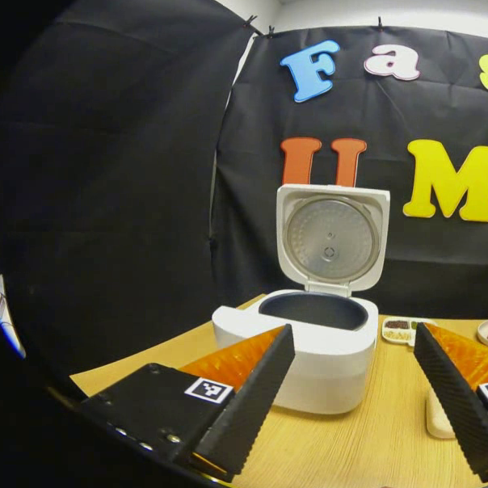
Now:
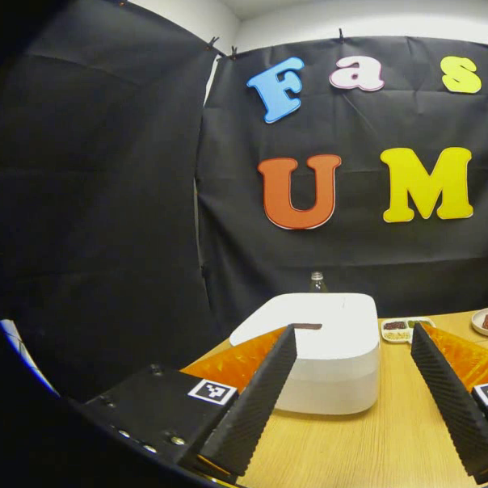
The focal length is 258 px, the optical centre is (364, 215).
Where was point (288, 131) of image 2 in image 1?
[316, 111]
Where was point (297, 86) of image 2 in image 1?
[330, 69]
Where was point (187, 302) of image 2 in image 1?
[189, 274]
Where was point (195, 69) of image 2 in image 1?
[229, 44]
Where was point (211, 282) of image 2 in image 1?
[217, 257]
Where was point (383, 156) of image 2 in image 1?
[410, 146]
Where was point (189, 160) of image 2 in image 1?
[212, 132]
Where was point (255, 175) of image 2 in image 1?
[277, 152]
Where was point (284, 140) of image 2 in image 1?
[311, 120]
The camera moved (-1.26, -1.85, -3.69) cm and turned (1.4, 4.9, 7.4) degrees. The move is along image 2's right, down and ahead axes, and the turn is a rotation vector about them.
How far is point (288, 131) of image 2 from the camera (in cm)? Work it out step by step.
Match in image 1: (316, 111)
Lens distortion: too large to triangulate
Depth ~ 90.8 cm
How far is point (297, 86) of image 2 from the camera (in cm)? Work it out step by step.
Match in image 1: (330, 69)
Lens distortion: too large to triangulate
Depth ~ 90.8 cm
